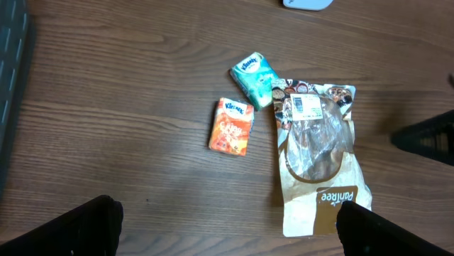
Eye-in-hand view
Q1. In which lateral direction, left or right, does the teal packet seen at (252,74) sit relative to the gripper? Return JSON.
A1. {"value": "right"}

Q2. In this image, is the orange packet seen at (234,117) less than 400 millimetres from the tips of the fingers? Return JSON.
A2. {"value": true}

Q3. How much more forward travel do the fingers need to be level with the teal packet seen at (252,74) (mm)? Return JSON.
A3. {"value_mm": 268}

